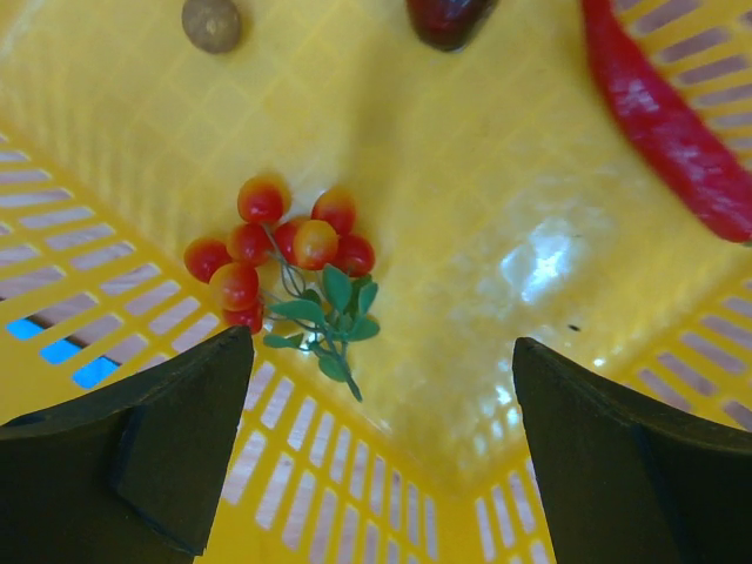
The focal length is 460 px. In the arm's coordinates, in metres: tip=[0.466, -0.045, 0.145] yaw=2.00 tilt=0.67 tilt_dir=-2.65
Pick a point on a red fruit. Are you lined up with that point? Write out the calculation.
Red fruit: pixel (205, 255)
Going straight down, the gripper lands at: (394, 275)
Offset right in the picture ≈ -0.103 m
Offset up in the picture ≈ 0.011 m
Picture right, in the arm's axes = (cos(yaw), sin(yaw)) = (cos(2.00), sin(2.00)) = (-0.416, 0.909)
Picture up, in the arm's axes = (-sin(yaw), cos(yaw)) = (-0.909, -0.416)
Move = offset right * picture right + offset up * picture up = -0.103 * (-0.416, 0.909) + 0.011 * (-0.909, -0.416) = (0.033, -0.098) m
Target = tip + move = (0.466, -0.045) + (0.033, -0.098) = (0.499, -0.143) m
Distance to move = sqrt(0.033^2 + (-0.098)^2) = 0.103 m
Lined up (within 0.02 m)? 0.103 >= 0.02, so no
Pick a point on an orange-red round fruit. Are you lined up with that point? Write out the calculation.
Orange-red round fruit: pixel (314, 243)
Going straight down, the gripper lands at: (394, 275)
Offset right in the picture ≈ -0.037 m
Offset up in the picture ≈ 0.022 m
Picture right, in the arm's axes = (cos(yaw), sin(yaw)) = (cos(2.00), sin(2.00)) = (-0.416, 0.909)
Picture up, in the arm's axes = (-sin(yaw), cos(yaw)) = (-0.909, -0.416)
Move = offset right * picture right + offset up * picture up = -0.037 * (-0.416, 0.909) + 0.022 * (-0.909, -0.416) = (-0.005, -0.043) m
Target = tip + move = (0.466, -0.045) + (-0.005, -0.043) = (0.461, -0.088) m
Distance to move = sqrt((-0.005)^2 + (-0.043)^2) = 0.043 m
Lined up (within 0.02 m)? 0.043 >= 0.02, so no
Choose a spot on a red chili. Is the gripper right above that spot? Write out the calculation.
Red chili: pixel (670, 134)
Going straight down, the gripper lands at: (394, 275)
Offset right in the picture ≈ 0.132 m
Offset up in the picture ≈ 0.078 m
Picture right, in the arm's axes = (cos(yaw), sin(yaw)) = (cos(2.00), sin(2.00)) = (-0.416, 0.909)
Picture up, in the arm's axes = (-sin(yaw), cos(yaw)) = (-0.909, -0.416)
Move = offset right * picture right + offset up * picture up = 0.132 * (-0.416, 0.909) + 0.078 * (-0.909, -0.416) = (-0.126, 0.088) m
Target = tip + move = (0.466, -0.045) + (-0.126, 0.088) = (0.340, 0.043) m
Distance to move = sqrt((-0.126)^2 + 0.088^2) = 0.154 m
Lined up (within 0.02 m)? 0.154 >= 0.02, so no
